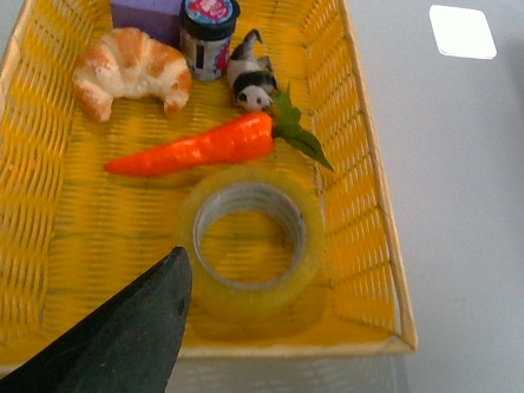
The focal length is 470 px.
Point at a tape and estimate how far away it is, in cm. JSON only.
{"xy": [240, 189], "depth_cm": 36.2}
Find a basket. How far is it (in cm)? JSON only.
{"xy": [56, 234], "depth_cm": 34.9}
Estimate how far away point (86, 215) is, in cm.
36.2
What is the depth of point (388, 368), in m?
0.362
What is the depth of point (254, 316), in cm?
31.6
